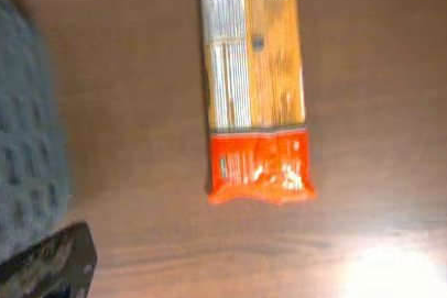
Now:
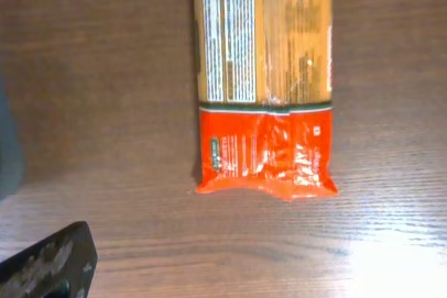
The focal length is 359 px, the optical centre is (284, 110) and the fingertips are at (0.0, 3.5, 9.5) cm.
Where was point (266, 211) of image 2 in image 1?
[263, 214]
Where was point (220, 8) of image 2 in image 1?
[224, 63]
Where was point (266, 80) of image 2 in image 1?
[258, 110]
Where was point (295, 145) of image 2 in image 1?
[281, 157]
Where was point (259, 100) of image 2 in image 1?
[254, 125]
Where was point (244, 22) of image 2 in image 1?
[241, 71]
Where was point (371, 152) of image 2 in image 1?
[339, 161]
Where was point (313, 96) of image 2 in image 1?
[292, 119]
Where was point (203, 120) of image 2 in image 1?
[213, 142]
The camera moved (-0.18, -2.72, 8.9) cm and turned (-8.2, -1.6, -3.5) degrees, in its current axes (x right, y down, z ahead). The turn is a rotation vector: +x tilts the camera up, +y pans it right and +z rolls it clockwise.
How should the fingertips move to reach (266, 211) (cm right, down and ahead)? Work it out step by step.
Match in image 1: (263, 214)
Lens distortion: small
Without the rotation = (263, 214) rotated by (8.2, 1.6, 3.5) degrees = (269, 159)
Disparity in y = 159 - 211 = -52 px
Pixels from centre = 159 - 110 = 49 px
Depth = (focal length * move down - pixels from centre * move ahead) / disparity = (359 * (-2.72) - 49 * 8.9) / (-52) = (-976.48 - 436.1) / (-52) = -1412.58 / (-52) = 27.2 cm
Right of the camera = (x - centre x) * depth / focal length = (266 - 284) * 27.2 / 359 = -1.4 cm
Down from the camera = (y - centre y) * depth / focal length = (211 - 110) * 27.2 / 359 = 7.7 cm
From the fingertips = (right, down, depth) - fingertips = (-1.4, 7.7, 27.2) - (0.0, 3.5, 9.5) = (-1.4, 4.2, 17.7) cm
Between the fingers? no
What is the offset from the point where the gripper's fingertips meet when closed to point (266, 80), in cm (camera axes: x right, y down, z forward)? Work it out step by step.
Match in image 1: (258, 110)
Lens distortion: small
Without the rotation = (258, 110) rotated by (8.2, 1.6, 3.5) degrees = (269, 57)
Disparity in y = 57 - 80 = -23 px
Pixels from centre = 57 - 110 = -53 px
Depth = (focal length * move down - pixels from centre * move ahead) / disparity = (359 * (-2.72) - (-53) * 8.9) / (-23) = (-976.48 - (-471.7)) / (-23) = -504.78 / (-23) = 21.9 cm
Right of the camera = (x - centre x) * depth / focal length = (266 - 284) * 21.9 / 359 = -1.1 cm
Down from the camera = (y - centre y) * depth / focal length = (80 - 110) * 21.9 / 359 = -1.8 cm
From the fingertips = (right, down, depth) - fingertips = (-1.1, -1.8, 21.9) - (0.0, 3.5, 9.5) = (-1.1, -5.3, 12.4) cm
Between the fingers? no
